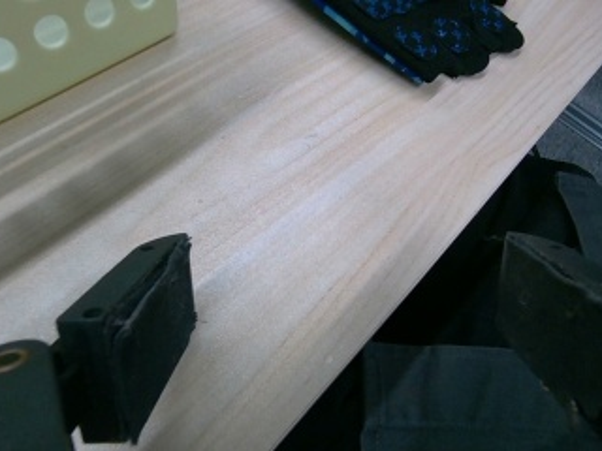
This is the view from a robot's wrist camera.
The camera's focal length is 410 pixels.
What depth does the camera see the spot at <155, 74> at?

14.3 cm.

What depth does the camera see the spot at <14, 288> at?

10.5 cm.

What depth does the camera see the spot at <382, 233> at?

12.8 cm.

